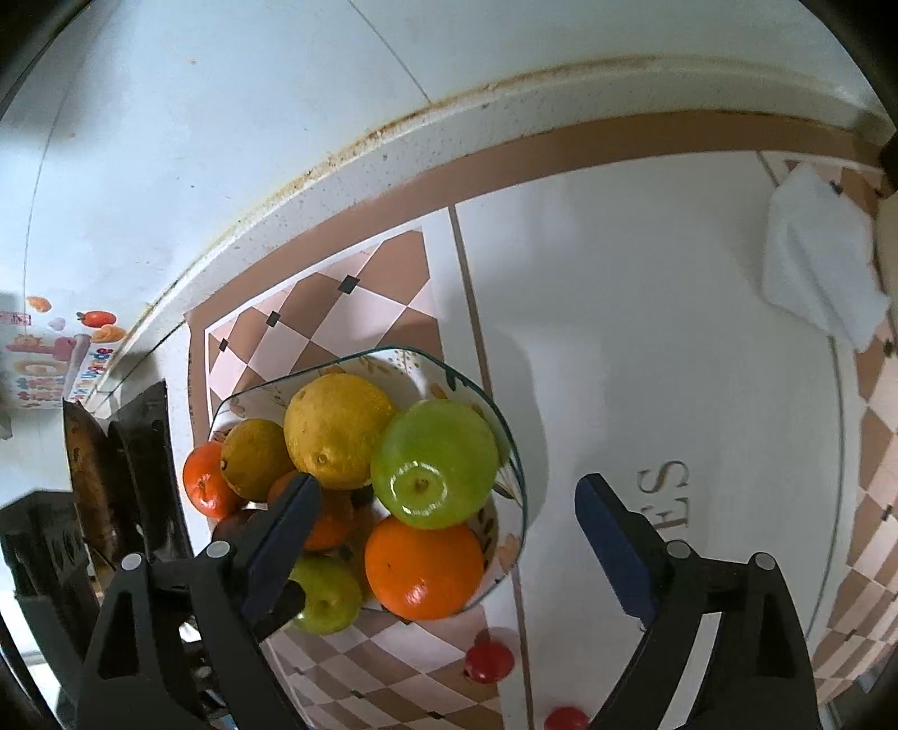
Now determine: the dark red fruit at (488, 660) or the green apple at (435, 465), which is farther from the camera?
the dark red fruit
Would the green apple at (435, 465) make it through a 90 mm-wide passage?
yes
Which is closer to where the photo was taken from, the fruit plate or the orange at (422, 574)?
the orange
